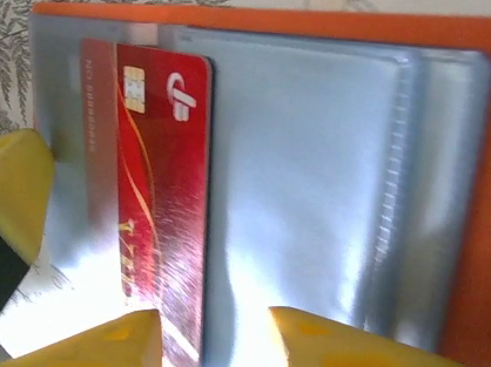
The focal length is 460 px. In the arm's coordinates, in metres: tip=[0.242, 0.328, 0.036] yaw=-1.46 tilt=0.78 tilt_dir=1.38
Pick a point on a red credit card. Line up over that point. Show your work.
Red credit card: at (162, 85)
Spot straight below the gripper: (265, 296)
Error right in the image: about -0.029 m
Error up in the image: about 0.047 m
Image right, in the arm's axes = (cos(yaw), sin(yaw)) = (cos(-1.46), sin(-1.46)) = (0.111, -0.994)
Image up, in the arm's axes = (-sin(yaw), cos(yaw)) = (0.994, 0.111)
Move = error right * image right + error up * image up = -0.029 * (0.111, -0.994) + 0.047 * (0.994, 0.111) = (0.043, 0.034) m
New position = tip + move = (0.242, 0.328) + (0.043, 0.034) = (0.285, 0.362) m
Distance to move = sqrt(0.043^2 + 0.034^2) = 0.055 m
Lined up to begin with (within 0.02 m)? 0.055 >= 0.02, so no
